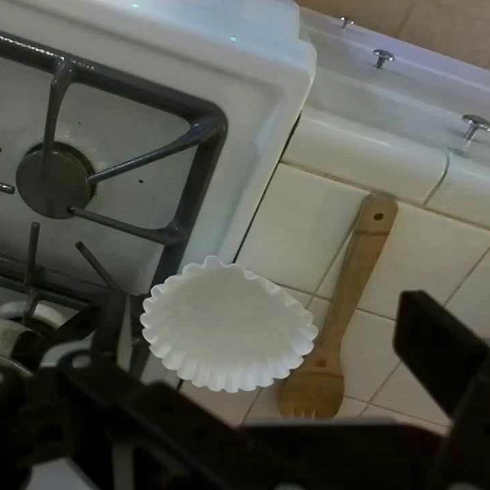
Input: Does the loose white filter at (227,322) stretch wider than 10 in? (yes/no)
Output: no
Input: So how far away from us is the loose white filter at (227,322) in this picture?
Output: 48.7 cm
